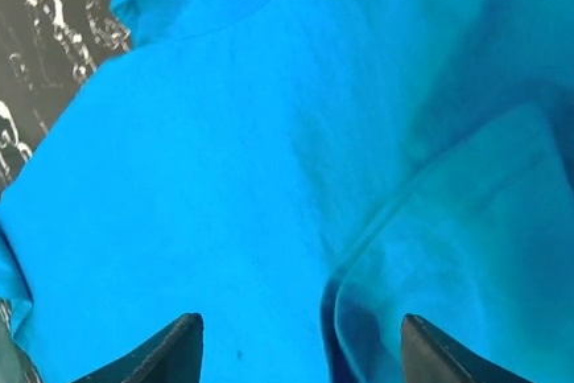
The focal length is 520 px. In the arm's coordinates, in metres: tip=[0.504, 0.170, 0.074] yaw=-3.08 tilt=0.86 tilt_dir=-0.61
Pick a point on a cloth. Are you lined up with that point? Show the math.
Cloth: at (349, 135)
Going straight down, the gripper lands at: (401, 274)
Gap right in the picture ~ -0.023 m
Gap up in the picture ~ 0.048 m
Picture right, in the arm's axes = (cos(yaw), sin(yaw)) = (cos(-3.08), sin(-3.08)) = (-0.998, -0.062)
Picture up, in the arm's axes = (-sin(yaw), cos(yaw)) = (0.062, -0.998)
Move = gap right * picture right + gap up * picture up = -0.023 * (-0.998, -0.062) + 0.048 * (0.062, -0.998) = (0.026, -0.046) m
Target = tip + move = (0.504, 0.170) + (0.026, -0.046) = (0.530, 0.124) m
Distance to move = sqrt(0.026**2 + (-0.046)**2) = 0.053 m
Lined up (within 0.02 m)? 0.053 >= 0.02, so no
